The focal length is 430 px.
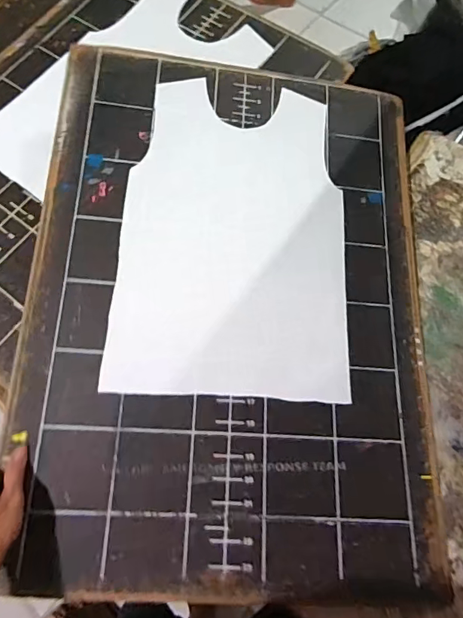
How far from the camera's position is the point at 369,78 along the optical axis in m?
1.368

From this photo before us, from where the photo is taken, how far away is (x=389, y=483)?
25.29 inches

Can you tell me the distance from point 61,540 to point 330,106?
775mm

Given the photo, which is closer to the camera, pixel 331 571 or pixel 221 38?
pixel 331 571

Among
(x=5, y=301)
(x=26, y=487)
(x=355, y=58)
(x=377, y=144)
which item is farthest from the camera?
(x=355, y=58)

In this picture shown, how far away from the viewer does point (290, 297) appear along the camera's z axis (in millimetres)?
662

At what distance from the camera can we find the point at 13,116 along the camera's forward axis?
30.15 inches

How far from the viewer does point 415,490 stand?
0.646 metres

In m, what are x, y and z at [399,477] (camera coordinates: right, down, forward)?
(0.232, 0.228, 0.647)

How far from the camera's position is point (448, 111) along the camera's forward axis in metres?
1.234

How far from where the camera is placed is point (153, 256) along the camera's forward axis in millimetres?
648

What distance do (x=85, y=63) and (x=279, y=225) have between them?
0.417m

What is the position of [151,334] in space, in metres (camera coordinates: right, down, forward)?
(-0.117, 0.031, 0.635)

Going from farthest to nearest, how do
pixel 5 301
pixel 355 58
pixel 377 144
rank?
pixel 355 58 > pixel 377 144 > pixel 5 301

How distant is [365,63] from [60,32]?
0.984 metres

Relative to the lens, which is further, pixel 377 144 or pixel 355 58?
pixel 355 58

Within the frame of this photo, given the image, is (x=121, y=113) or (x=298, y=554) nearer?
(x=298, y=554)

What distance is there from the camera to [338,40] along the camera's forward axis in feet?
6.111

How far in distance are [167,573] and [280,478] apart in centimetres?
18.2

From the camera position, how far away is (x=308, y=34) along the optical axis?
1.871m

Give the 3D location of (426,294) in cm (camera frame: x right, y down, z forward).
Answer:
(31.9, -3.0, 72.9)

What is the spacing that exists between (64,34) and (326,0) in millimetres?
1746

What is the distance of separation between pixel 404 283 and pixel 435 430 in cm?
22.3
